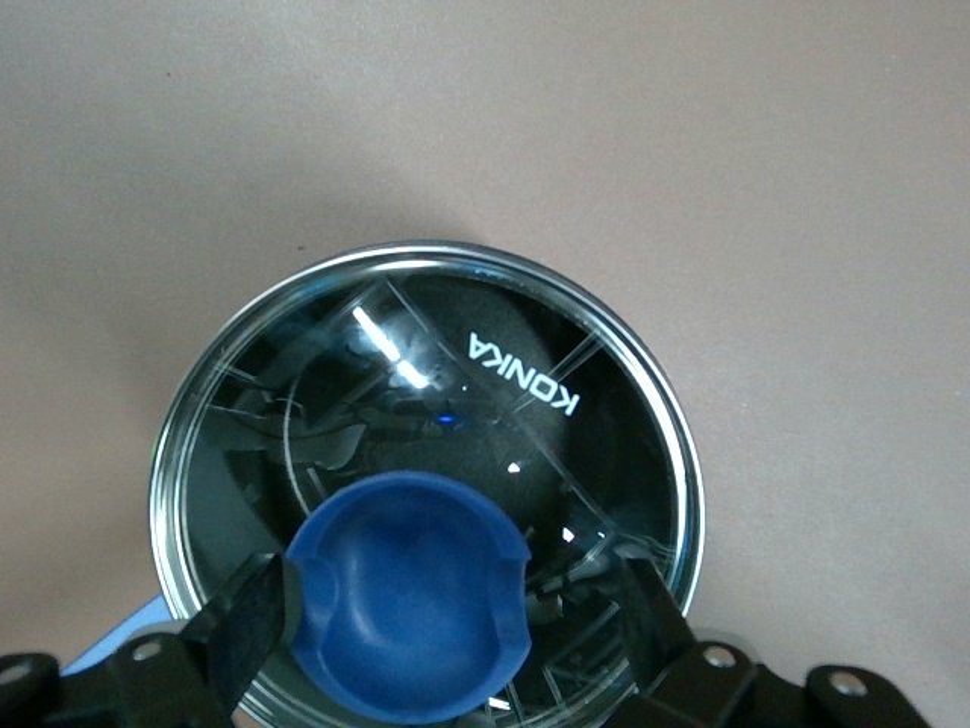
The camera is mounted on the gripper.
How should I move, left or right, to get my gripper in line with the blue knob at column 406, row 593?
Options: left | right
left
